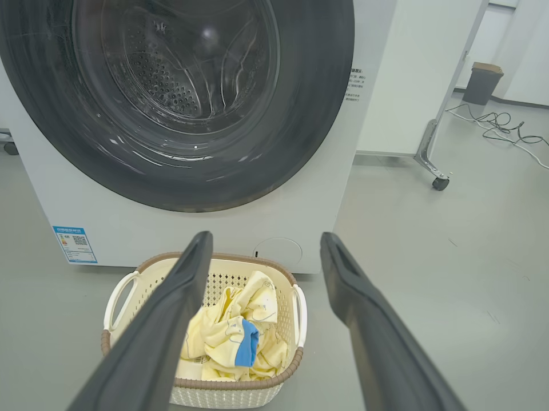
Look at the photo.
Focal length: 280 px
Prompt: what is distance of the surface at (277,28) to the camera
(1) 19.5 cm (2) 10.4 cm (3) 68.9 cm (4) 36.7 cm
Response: (4)

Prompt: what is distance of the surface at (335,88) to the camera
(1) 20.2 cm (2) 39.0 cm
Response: (2)

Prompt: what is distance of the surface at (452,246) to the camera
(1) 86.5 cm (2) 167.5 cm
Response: (1)

